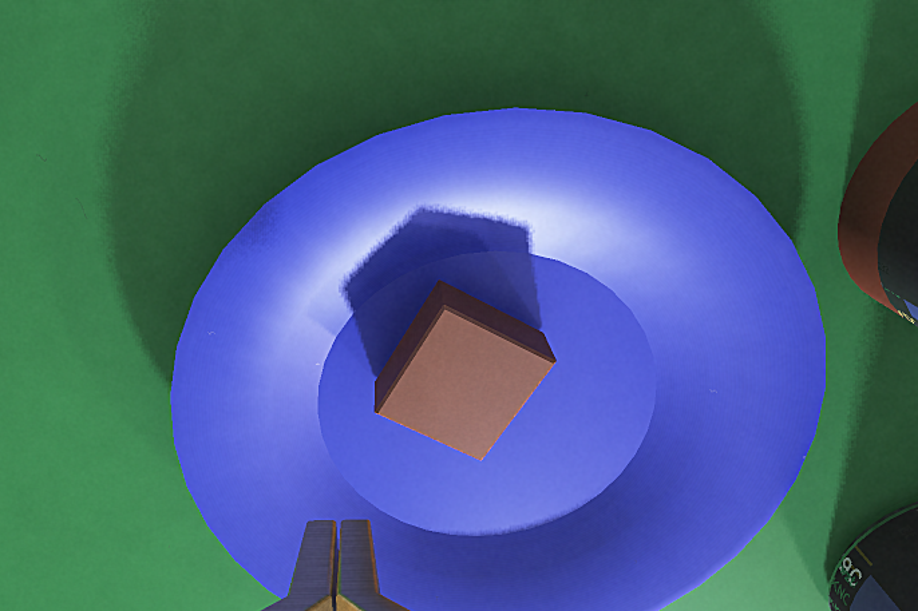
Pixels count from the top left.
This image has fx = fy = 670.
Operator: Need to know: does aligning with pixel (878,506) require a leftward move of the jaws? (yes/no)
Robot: No
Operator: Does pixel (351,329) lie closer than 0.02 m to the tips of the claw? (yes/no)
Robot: No
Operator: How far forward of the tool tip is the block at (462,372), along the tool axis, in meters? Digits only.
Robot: 0.024
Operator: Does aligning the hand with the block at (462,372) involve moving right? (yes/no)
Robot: Yes
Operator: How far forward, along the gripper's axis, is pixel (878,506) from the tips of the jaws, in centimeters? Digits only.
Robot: 4.4
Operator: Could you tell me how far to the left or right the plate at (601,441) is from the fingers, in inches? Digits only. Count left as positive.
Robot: -2.8
